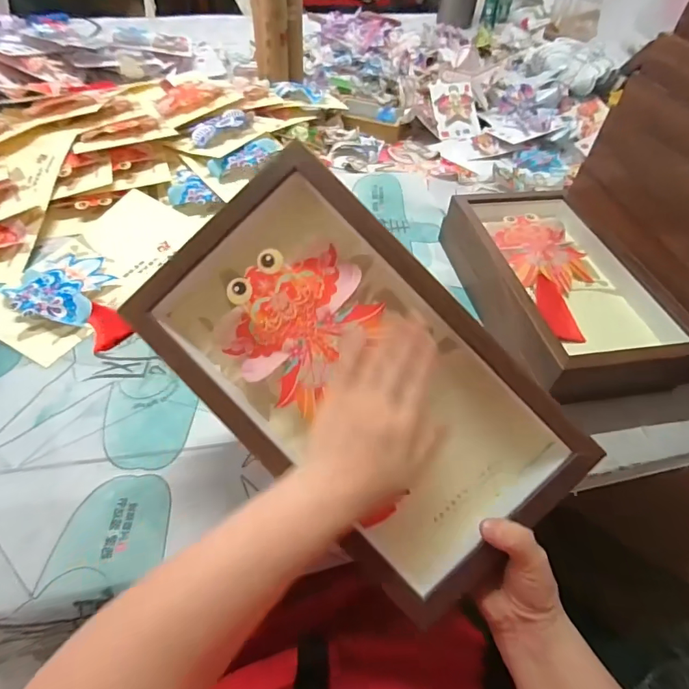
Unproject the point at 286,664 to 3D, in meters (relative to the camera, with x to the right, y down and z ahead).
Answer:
(-0.062, 0.339, 0.461)

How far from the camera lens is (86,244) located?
70.0cm

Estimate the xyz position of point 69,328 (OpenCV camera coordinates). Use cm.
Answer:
(-36.8, -2.1, 58.2)

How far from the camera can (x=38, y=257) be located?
67.6cm

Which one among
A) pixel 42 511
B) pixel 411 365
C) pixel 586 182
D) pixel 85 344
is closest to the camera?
pixel 411 365

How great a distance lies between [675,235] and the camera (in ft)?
1.760

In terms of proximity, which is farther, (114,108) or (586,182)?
(114,108)

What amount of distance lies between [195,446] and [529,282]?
0.479 m

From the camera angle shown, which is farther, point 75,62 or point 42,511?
point 75,62

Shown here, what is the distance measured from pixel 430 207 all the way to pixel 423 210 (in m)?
0.019

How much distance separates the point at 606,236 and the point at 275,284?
0.540m

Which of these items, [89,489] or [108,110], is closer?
[89,489]

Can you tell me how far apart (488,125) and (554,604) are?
1014mm

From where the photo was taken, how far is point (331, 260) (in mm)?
374

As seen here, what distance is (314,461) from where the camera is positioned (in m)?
0.308

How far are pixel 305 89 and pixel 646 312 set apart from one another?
0.811 meters

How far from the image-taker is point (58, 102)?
0.835 metres

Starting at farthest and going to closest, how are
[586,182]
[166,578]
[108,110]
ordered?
[108,110] > [586,182] > [166,578]

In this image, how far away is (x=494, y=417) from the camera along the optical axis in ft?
1.239

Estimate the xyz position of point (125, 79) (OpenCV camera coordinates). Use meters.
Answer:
(-0.531, -0.643, 1.057)

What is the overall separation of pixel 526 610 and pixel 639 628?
39.72 inches

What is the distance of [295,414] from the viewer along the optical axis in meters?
0.376

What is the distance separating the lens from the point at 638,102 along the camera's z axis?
0.563 m
